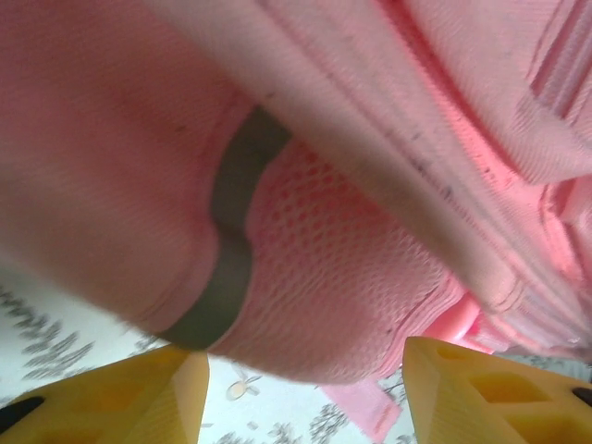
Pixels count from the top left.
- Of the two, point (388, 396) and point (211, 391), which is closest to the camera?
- Point (211, 391)
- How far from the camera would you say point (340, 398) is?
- 19.3cm
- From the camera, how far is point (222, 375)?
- 14.7cm
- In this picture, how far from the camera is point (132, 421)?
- 5.7cm
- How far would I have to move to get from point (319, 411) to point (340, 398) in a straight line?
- 1.5cm
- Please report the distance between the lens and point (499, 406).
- 5.9cm
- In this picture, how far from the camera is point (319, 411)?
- 18.5cm
